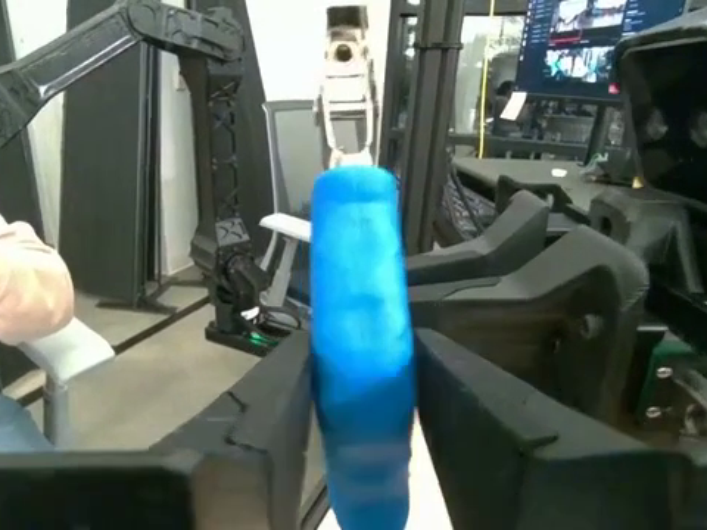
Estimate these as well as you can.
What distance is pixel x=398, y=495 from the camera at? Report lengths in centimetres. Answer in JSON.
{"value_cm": 10.4}
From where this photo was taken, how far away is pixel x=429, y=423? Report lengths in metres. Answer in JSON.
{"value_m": 0.094}
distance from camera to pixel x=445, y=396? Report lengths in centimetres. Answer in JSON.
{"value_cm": 8.4}
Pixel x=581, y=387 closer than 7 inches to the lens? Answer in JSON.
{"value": true}
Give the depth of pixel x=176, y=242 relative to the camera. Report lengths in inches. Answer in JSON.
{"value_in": 115.2}
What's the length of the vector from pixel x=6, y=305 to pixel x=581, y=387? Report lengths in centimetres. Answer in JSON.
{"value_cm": 67.6}
